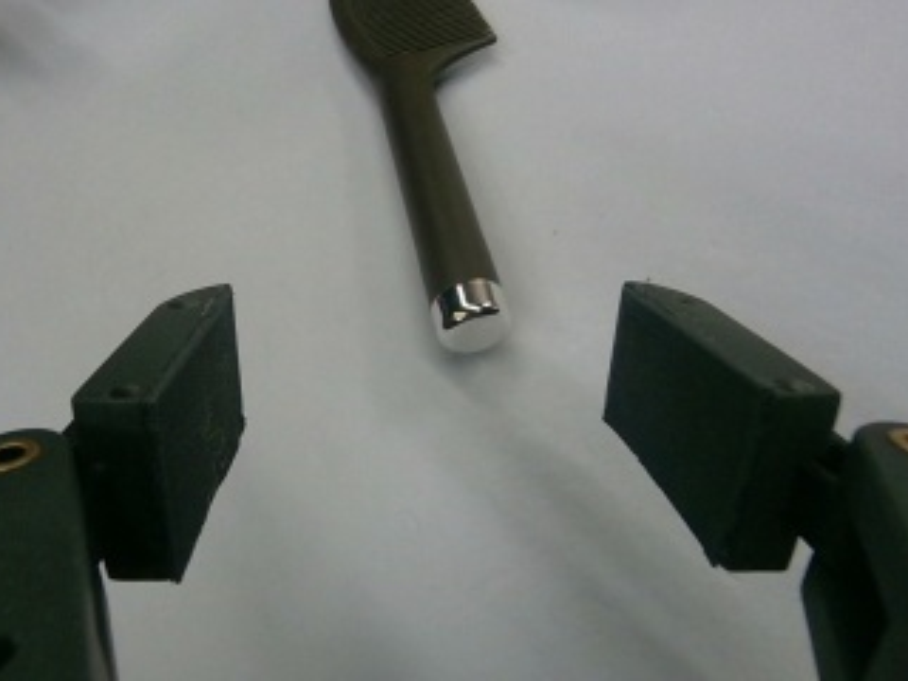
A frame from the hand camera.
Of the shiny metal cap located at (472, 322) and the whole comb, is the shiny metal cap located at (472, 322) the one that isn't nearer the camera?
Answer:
no
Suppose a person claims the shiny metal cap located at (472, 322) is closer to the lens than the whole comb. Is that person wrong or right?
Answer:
right
